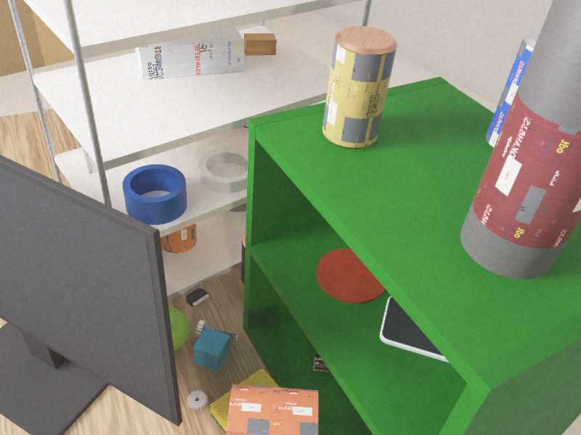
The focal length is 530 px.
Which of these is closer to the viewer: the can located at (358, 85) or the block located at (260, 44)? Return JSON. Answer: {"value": "can"}
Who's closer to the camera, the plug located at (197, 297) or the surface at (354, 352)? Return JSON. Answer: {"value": "surface at (354, 352)"}
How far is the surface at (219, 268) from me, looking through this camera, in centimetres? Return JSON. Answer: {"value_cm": 100.8}
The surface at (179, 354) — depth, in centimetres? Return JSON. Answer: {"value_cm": 87.9}
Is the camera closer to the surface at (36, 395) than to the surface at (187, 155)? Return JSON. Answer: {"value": true}
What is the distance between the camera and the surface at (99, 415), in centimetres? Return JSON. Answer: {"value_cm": 79.1}
